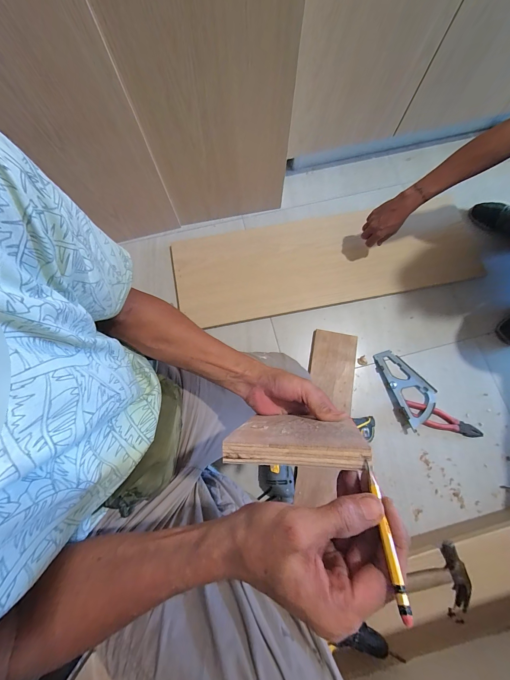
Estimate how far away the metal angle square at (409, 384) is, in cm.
76.5
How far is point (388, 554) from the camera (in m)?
0.196
